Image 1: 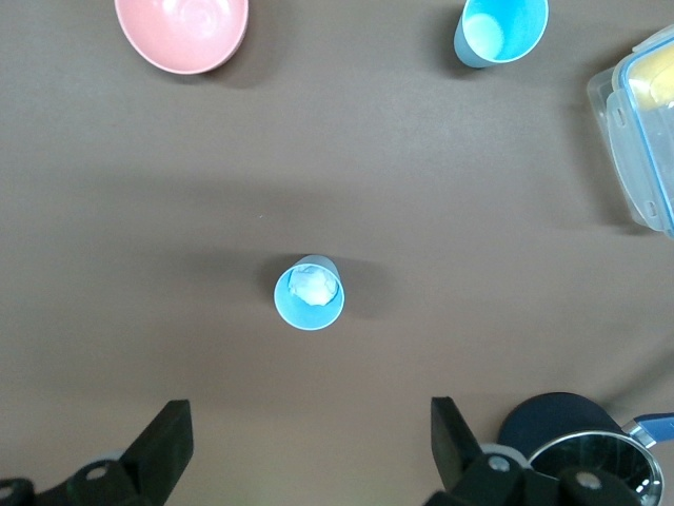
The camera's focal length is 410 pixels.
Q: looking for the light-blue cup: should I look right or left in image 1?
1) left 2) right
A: 2
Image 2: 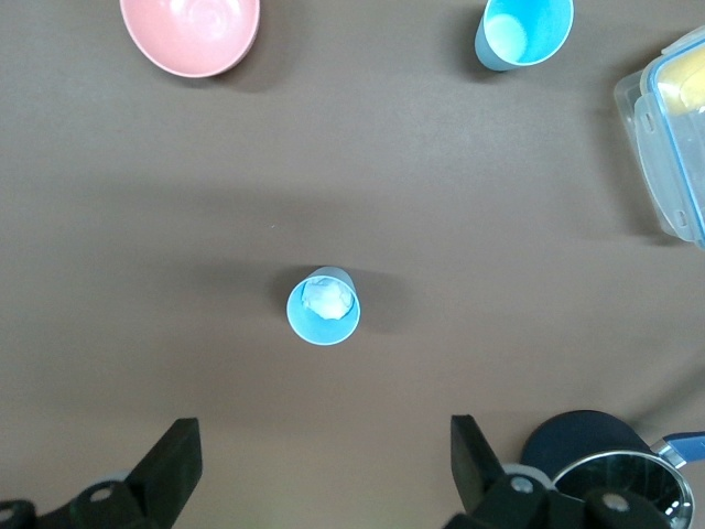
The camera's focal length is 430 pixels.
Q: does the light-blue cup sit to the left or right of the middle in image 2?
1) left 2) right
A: 2
